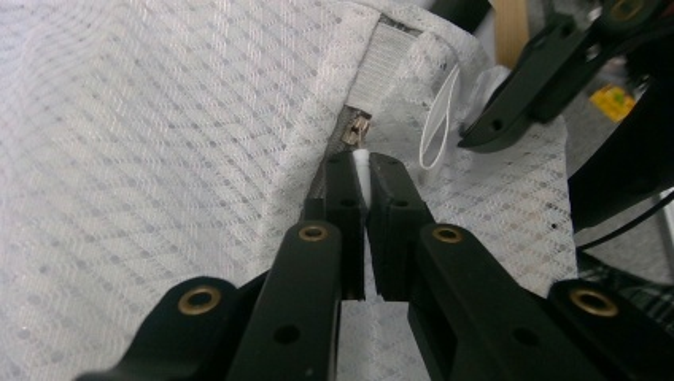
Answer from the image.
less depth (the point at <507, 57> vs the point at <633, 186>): the point at <507, 57>
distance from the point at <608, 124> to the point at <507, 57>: 111.8 cm
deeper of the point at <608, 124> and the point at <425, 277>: the point at <608, 124>
